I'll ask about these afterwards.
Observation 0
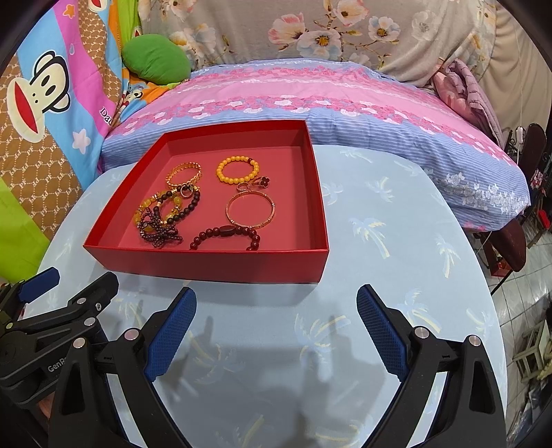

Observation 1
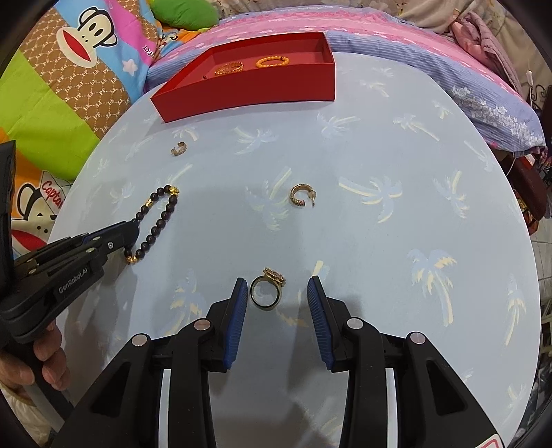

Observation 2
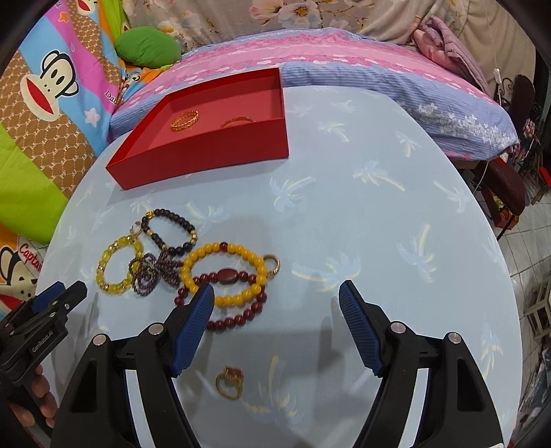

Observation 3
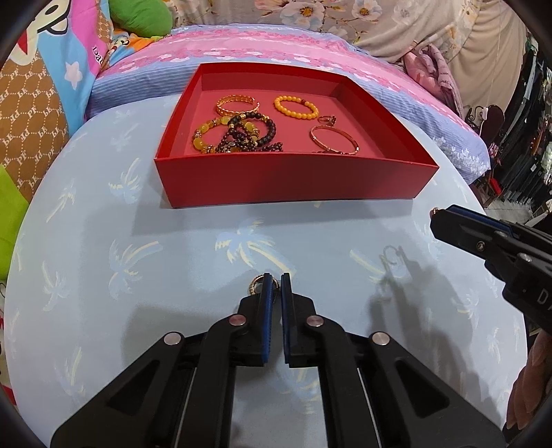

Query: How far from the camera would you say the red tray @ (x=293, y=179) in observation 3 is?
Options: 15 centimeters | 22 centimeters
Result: 15 centimeters
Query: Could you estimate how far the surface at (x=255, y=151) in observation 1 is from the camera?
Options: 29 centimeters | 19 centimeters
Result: 19 centimeters
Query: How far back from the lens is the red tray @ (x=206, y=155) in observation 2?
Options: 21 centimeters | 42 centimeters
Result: 21 centimeters
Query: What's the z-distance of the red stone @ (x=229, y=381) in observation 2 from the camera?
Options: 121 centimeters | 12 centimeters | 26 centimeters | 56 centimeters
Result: 12 centimeters
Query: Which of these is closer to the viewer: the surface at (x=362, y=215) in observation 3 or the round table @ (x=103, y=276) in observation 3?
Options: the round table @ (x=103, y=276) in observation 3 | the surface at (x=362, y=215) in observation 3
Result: the round table @ (x=103, y=276) in observation 3
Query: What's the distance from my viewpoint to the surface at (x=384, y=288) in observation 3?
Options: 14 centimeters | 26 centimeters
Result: 14 centimeters
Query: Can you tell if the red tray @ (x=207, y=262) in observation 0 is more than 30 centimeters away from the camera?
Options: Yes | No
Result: No
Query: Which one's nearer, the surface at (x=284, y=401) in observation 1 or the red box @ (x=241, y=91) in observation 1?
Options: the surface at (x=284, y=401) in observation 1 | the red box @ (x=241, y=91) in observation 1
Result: the surface at (x=284, y=401) in observation 1
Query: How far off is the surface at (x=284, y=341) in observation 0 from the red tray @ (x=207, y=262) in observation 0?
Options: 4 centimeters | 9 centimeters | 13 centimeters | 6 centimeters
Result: 9 centimeters
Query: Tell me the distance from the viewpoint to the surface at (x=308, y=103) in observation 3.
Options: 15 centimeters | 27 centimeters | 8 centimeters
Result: 27 centimeters
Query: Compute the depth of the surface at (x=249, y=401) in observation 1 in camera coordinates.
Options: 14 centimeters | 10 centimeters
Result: 10 centimeters
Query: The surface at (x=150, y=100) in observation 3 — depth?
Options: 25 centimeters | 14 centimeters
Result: 25 centimeters
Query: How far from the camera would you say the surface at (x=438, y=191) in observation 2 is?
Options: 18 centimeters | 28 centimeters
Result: 18 centimeters
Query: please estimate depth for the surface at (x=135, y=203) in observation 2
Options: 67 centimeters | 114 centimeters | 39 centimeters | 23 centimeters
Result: 23 centimeters
